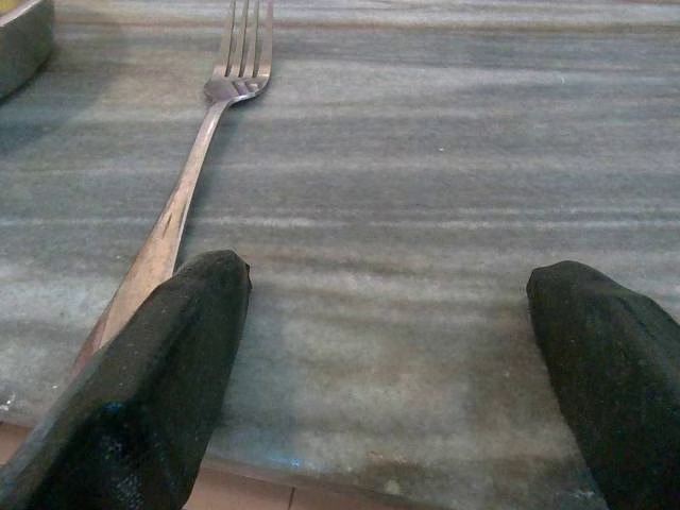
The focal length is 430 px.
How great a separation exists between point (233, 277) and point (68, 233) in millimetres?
55

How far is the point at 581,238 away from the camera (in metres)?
0.111

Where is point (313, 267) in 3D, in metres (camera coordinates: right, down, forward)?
(-0.006, 0.004, 0.106)

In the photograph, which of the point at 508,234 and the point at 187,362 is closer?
the point at 187,362

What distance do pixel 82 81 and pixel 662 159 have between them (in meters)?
0.202

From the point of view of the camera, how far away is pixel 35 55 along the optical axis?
0.519 ft

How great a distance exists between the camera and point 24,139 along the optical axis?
13.9cm

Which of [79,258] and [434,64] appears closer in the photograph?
[79,258]

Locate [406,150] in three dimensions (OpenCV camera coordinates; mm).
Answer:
(21, -31, 135)

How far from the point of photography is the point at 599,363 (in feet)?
0.239

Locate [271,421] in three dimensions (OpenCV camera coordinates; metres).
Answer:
(-0.013, 0.033, 0.082)

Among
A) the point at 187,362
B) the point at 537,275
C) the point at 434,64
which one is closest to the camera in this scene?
the point at 187,362

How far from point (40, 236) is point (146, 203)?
27 millimetres

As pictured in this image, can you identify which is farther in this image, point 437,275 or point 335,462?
point 437,275

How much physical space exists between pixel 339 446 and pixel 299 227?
56 millimetres

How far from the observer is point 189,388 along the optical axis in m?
0.069

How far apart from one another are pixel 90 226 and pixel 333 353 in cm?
7.5

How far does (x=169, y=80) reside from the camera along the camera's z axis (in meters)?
0.163

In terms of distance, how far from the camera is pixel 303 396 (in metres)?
0.085

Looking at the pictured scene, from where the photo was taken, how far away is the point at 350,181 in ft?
0.411

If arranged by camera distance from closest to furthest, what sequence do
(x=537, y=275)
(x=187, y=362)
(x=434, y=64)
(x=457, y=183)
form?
(x=187, y=362), (x=537, y=275), (x=457, y=183), (x=434, y=64)

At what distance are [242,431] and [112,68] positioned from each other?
0.155m

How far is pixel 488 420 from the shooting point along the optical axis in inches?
3.22
